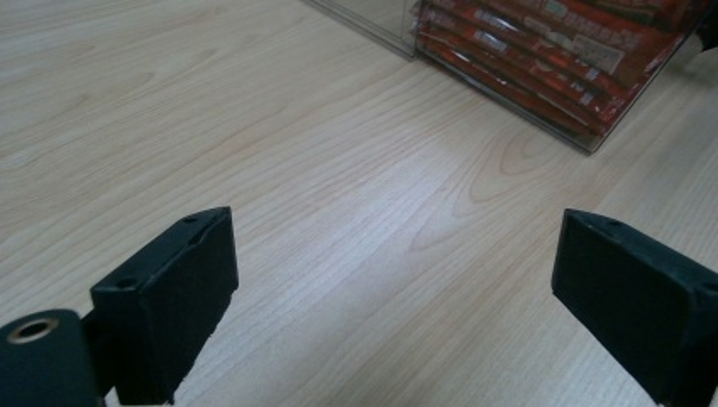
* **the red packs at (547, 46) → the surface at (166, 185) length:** 22.1 cm.
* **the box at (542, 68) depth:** 21.1 cm.
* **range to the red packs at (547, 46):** 20.3 cm.
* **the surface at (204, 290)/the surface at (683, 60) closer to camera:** The surface at (204, 290).
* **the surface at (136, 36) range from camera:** 28.8 cm.
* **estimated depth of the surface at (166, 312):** 6.5 cm.
